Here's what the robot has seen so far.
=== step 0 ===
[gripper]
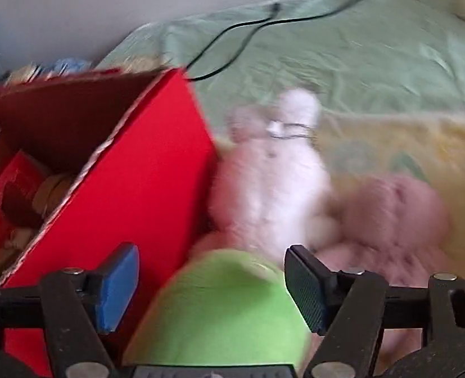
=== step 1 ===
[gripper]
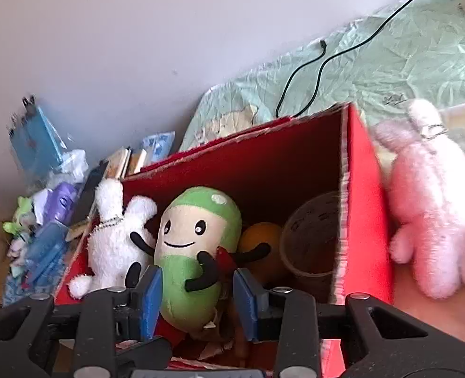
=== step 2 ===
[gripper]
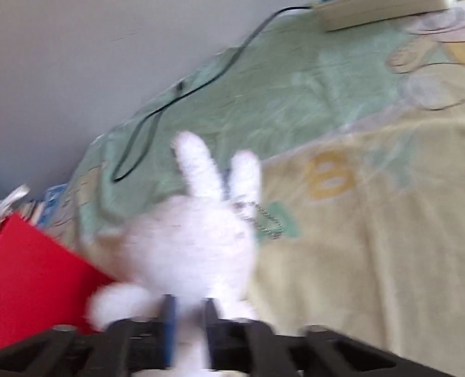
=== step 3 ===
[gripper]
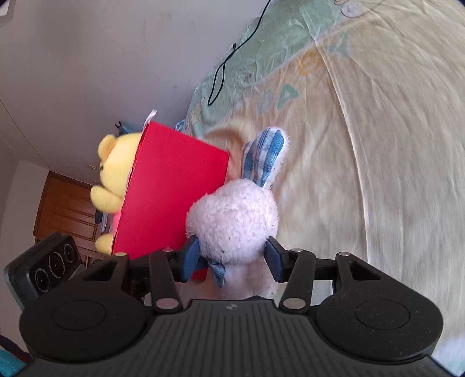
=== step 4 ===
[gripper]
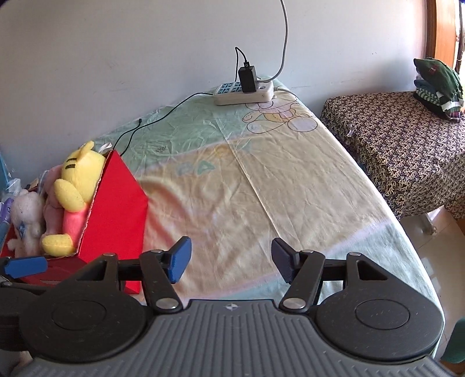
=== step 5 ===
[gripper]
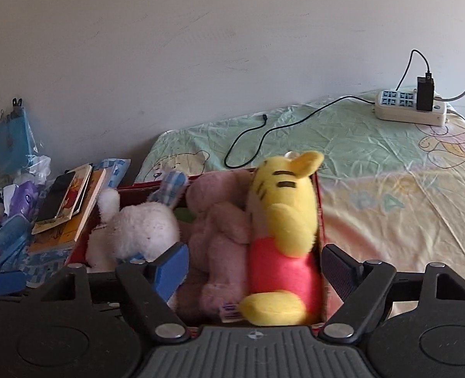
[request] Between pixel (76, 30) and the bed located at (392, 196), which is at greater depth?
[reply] pixel (76, 30)
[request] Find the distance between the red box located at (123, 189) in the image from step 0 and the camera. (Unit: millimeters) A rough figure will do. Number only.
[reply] 204
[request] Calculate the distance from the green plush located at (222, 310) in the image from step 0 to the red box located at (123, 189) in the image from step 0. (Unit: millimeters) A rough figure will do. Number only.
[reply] 91
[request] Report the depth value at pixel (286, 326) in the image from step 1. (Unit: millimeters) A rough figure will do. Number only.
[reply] 78
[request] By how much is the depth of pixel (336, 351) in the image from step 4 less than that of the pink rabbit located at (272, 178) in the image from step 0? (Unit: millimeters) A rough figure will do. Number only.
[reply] 201
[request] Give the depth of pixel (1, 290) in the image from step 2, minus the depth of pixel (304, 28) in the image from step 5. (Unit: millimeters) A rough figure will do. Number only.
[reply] -392
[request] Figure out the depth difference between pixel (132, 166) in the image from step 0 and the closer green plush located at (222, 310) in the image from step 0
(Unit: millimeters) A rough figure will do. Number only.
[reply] 66
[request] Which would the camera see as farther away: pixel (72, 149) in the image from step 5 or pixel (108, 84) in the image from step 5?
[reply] pixel (72, 149) in the image from step 5
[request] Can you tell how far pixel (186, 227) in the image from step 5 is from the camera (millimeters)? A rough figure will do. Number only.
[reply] 287
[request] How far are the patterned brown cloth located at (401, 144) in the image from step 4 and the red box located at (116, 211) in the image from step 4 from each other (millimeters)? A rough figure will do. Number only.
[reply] 723
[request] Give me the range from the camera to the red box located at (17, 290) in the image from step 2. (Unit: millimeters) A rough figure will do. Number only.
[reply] 180
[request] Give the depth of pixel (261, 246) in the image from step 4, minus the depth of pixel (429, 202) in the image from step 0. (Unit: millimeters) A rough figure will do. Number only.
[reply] 82
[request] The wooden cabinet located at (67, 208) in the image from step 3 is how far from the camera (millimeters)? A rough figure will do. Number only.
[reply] 2151
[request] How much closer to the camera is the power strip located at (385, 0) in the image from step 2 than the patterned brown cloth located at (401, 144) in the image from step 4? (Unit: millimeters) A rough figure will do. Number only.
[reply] 214
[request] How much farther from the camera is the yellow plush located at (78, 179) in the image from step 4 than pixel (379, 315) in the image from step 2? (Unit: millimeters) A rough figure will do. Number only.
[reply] 76
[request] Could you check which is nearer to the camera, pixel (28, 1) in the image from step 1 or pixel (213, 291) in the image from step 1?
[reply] pixel (213, 291) in the image from step 1
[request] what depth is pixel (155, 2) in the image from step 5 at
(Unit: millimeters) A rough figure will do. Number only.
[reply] 543
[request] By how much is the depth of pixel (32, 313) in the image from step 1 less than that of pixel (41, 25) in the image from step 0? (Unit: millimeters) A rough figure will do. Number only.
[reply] 717
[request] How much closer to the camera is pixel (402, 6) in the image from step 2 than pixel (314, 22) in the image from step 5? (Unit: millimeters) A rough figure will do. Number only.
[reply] 279
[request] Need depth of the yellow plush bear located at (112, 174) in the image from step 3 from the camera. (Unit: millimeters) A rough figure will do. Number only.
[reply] 238
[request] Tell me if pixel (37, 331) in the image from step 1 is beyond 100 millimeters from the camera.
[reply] Nope
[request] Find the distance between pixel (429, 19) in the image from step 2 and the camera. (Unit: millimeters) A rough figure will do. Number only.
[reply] 257
